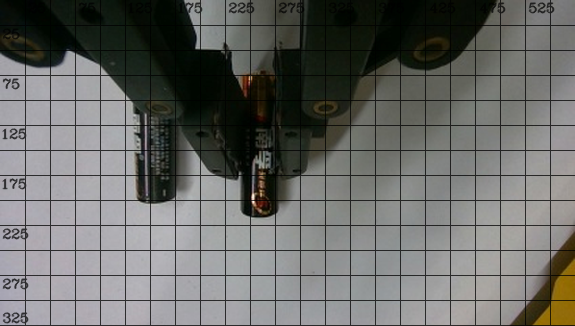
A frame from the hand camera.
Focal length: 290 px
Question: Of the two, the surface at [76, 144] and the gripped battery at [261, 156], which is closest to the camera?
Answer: The gripped battery at [261, 156] is closer.

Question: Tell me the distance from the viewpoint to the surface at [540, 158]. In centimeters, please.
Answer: Somewhere near 10.2 centimetres.

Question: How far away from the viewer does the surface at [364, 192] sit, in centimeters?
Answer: Around 11.0 centimetres.

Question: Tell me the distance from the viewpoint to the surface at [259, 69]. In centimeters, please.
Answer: It's roughly 10.2 centimetres from the lens.

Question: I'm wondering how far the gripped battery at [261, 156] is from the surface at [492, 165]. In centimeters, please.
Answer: About 8.2 centimetres apart.

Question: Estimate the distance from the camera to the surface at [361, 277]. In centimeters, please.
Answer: The depth is 11.8 centimetres.

